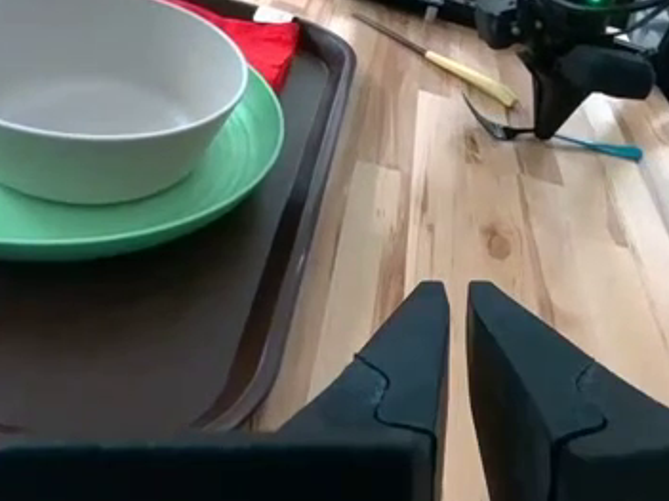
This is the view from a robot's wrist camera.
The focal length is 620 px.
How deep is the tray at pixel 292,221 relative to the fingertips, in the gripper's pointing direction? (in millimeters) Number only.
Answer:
255
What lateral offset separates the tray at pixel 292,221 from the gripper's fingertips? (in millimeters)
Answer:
left: 80
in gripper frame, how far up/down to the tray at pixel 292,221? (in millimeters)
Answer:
down: 82
